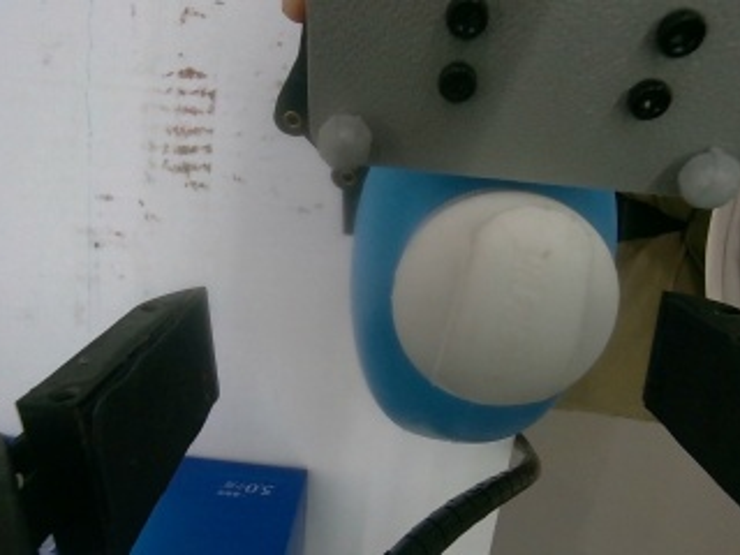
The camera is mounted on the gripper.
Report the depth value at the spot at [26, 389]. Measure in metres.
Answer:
0.351 m
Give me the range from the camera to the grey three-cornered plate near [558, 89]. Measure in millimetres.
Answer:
87 mm
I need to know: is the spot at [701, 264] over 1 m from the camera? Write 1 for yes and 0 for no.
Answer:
0
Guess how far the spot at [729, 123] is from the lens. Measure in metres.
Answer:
0.088 m
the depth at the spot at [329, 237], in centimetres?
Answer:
32.1 cm
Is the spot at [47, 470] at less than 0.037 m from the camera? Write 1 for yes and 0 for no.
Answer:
0
